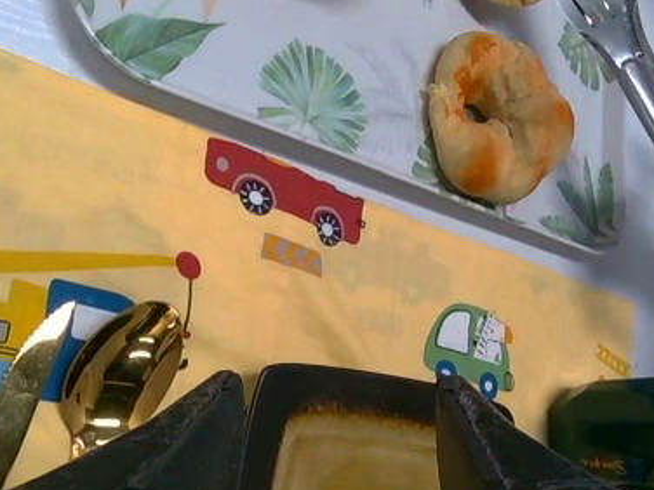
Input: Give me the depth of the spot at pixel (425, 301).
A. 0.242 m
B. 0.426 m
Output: B
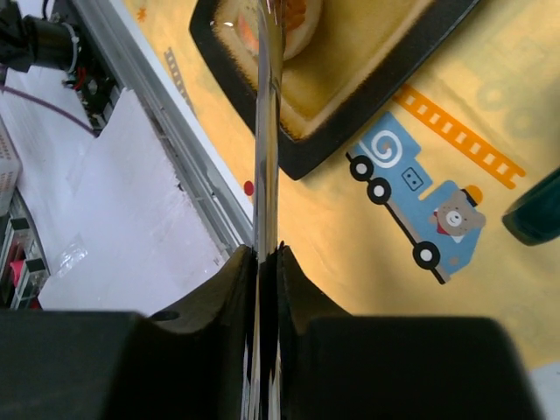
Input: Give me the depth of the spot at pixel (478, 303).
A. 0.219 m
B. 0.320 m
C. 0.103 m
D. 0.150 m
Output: A
